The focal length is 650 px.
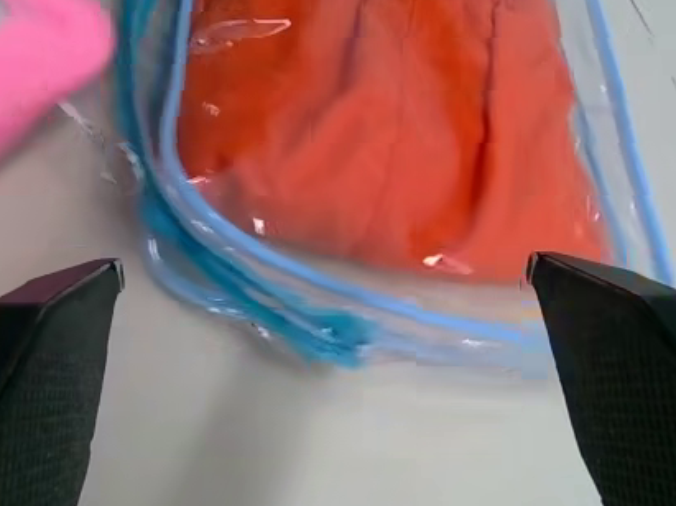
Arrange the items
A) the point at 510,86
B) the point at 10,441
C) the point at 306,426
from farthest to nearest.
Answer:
the point at 510,86
the point at 306,426
the point at 10,441

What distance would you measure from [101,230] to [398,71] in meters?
0.11

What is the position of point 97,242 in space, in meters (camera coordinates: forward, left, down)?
(0.177, 0.067, -0.003)

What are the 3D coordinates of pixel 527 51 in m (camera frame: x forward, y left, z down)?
(0.252, -0.073, -0.078)

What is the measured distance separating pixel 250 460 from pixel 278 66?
0.381 ft

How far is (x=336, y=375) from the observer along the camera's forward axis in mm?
187

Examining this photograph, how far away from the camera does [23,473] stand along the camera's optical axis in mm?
65

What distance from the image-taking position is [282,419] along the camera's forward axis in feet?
0.58

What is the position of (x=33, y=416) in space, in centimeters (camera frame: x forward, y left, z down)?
(6.7, 3.2, 1.7)

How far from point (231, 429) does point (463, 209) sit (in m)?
0.10

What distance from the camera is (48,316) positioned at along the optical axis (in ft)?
0.24

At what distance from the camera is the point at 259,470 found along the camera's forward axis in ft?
0.56

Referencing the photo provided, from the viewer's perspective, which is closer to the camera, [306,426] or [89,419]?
[89,419]

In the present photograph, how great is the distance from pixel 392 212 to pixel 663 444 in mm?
128

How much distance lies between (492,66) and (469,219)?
2.62 inches

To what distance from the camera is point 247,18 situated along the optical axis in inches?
8.15

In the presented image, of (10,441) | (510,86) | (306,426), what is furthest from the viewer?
(510,86)

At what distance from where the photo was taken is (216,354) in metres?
0.18

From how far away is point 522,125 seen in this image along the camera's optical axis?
234 millimetres

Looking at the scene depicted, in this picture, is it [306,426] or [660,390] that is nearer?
[660,390]

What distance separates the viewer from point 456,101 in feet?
0.74

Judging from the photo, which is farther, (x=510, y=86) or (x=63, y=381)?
(x=510, y=86)

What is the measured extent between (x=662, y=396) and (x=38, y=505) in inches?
2.63
